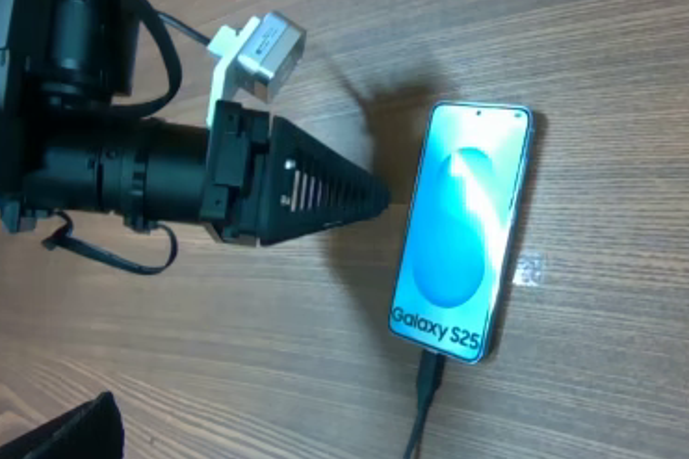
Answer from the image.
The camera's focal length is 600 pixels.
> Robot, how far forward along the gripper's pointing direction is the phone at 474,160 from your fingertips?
It's 10.2 in.
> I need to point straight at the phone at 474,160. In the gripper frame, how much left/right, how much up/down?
The gripper should go 1.4 in to the right and 1.9 in down.
